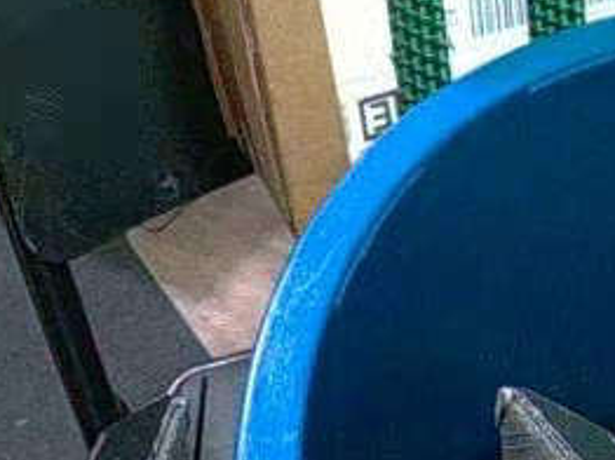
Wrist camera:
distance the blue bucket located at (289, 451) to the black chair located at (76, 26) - 21.5 centimeters
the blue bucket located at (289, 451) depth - 17.0 centimeters
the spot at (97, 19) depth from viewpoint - 33.7 centimeters
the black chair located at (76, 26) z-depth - 33.6 centimeters
